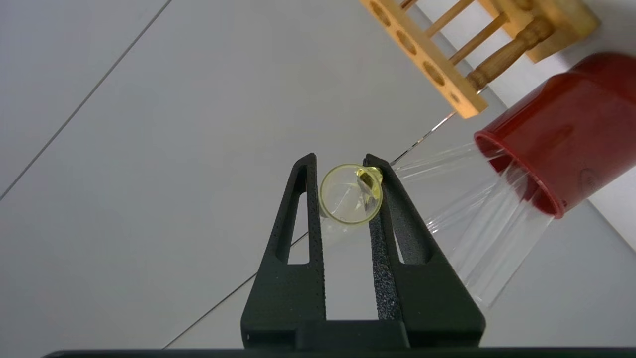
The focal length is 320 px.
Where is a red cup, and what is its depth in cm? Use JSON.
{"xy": [562, 129], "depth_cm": 19.9}
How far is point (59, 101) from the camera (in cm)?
49.9
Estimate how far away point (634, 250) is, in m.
0.41
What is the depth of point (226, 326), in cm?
51.9
